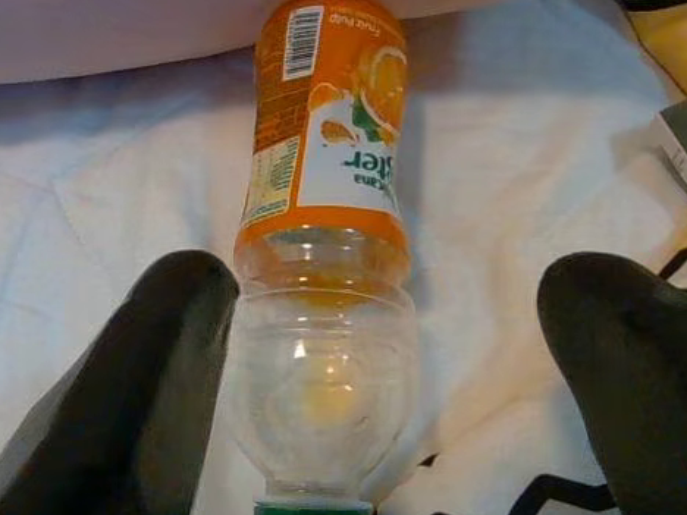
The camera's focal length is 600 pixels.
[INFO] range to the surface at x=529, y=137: 22.8 cm
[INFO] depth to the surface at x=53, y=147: 23.1 cm
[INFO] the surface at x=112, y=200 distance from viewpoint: 21.9 cm
